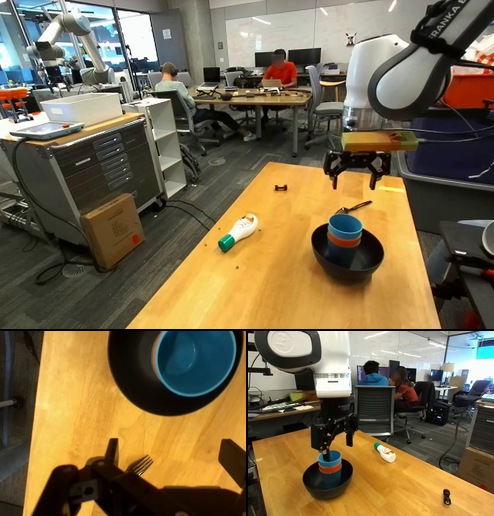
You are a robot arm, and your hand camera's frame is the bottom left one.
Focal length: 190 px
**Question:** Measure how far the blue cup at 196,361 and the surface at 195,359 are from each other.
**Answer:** About 0.6 centimeters, straight-line.

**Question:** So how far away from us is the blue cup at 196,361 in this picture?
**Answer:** The blue cup at 196,361 sits about 26.9 centimeters away.

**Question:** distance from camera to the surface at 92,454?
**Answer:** Somewhere near 37.3 centimeters.

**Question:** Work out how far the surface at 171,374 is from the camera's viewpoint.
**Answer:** The depth is 28.7 centimeters.

